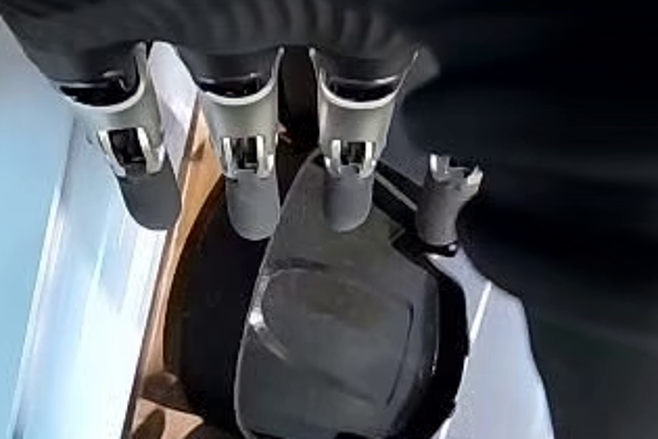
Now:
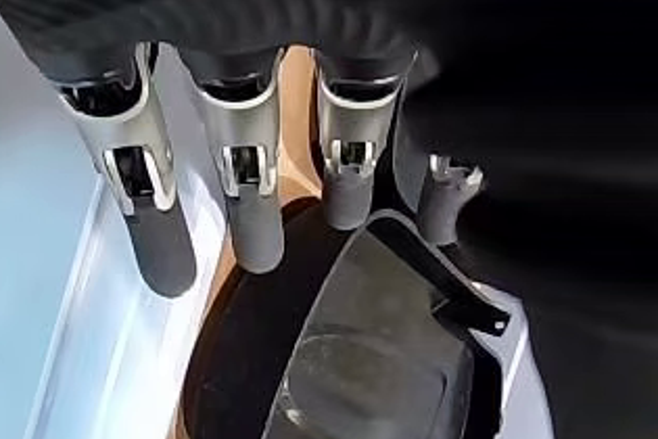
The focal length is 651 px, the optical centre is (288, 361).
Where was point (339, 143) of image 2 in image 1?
on the gripper
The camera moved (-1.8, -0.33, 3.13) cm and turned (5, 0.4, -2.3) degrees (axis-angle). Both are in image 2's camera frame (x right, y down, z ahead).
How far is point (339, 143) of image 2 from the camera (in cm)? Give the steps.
Same point in image 1: it moves with the camera, so can't triangulate
Depth by eye ≈ 15.2 cm
